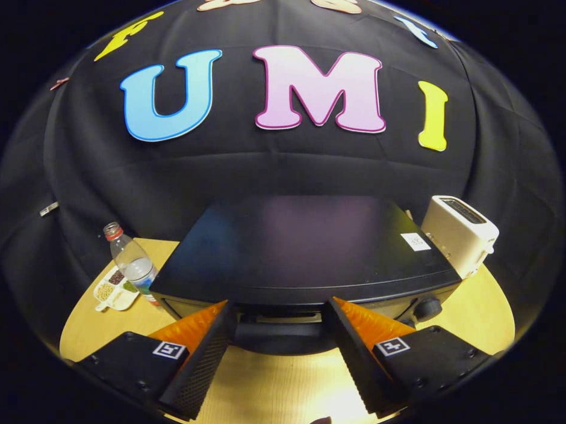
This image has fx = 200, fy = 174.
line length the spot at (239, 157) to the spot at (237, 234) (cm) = 33.1
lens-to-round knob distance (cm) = 14.2
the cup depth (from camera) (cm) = not found
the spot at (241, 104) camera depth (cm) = 41.9
